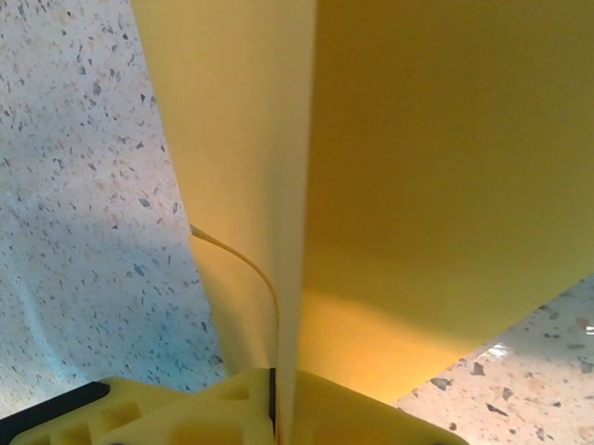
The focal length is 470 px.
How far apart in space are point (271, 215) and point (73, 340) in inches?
5.32

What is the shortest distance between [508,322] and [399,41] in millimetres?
57

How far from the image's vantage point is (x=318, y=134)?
3.80 inches

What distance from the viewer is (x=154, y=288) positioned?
0.152 metres

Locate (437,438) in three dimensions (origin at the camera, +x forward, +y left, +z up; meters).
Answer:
(0.064, -0.019, -0.029)

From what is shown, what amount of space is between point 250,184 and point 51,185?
0.091m

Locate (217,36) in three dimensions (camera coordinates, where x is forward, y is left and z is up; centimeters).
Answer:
(10.3, 1.8, 4.1)

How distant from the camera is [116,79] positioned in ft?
0.413

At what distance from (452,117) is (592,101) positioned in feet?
0.066

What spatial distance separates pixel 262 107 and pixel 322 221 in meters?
0.028

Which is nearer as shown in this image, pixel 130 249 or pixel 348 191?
pixel 348 191

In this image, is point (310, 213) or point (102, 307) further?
point (102, 307)

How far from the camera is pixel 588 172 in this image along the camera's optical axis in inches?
3.02

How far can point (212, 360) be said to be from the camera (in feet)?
0.491

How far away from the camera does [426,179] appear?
8.9 cm

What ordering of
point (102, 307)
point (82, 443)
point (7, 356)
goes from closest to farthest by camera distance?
point (82, 443) < point (102, 307) < point (7, 356)

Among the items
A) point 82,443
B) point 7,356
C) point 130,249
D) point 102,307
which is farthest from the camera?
point 7,356

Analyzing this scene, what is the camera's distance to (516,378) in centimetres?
9.8

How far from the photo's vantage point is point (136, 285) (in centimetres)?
15.7

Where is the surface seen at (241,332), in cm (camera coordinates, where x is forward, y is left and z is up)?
(13.6, 1.6, -3.2)

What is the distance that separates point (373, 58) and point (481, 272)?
4.5 centimetres

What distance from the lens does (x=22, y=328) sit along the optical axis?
0.223 m
